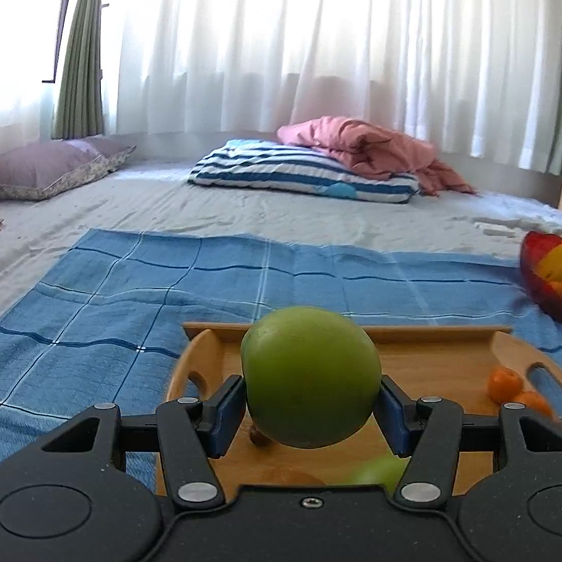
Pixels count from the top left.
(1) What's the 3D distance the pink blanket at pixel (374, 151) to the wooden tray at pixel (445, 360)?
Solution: ~863 millimetres
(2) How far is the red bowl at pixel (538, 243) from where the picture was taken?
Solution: ~583 millimetres
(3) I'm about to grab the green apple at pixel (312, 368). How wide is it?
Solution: ~47 millimetres
